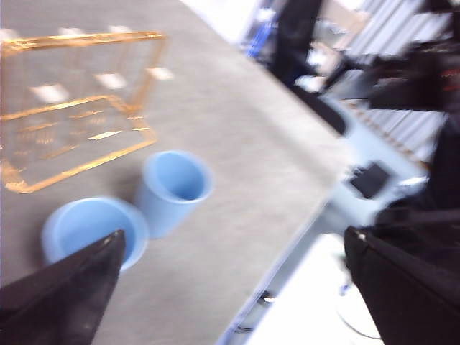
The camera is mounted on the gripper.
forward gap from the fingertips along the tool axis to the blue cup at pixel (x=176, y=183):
12.5 in
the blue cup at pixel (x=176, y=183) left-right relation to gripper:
left
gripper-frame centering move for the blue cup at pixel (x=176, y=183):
3.3 in to the left, 4.2 in down
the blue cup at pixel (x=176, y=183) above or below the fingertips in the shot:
above
